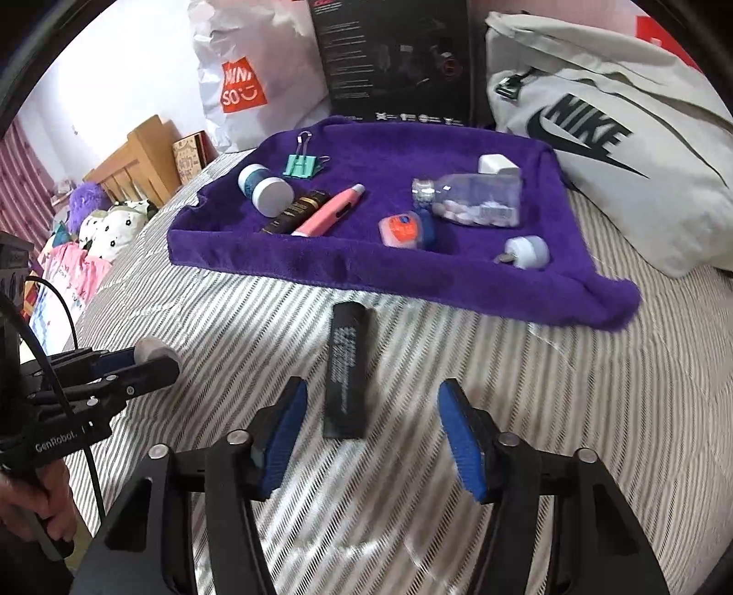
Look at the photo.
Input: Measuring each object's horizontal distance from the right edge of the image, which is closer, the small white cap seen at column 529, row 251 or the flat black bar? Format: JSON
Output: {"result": "the small white cap"}
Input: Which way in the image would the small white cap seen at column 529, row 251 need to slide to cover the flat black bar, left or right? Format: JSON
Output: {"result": "left"}
